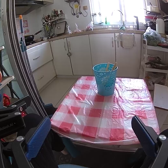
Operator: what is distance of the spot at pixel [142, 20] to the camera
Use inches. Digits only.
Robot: 52.6
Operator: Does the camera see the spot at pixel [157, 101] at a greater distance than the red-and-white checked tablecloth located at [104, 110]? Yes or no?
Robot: yes
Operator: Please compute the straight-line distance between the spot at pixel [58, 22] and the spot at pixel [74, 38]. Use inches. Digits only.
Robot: 32.3
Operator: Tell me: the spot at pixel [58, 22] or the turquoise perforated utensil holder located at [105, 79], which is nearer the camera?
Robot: turquoise perforated utensil holder located at [105, 79]
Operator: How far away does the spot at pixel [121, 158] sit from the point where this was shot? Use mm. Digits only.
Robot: 559
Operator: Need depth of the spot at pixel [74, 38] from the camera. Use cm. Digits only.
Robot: 141.4
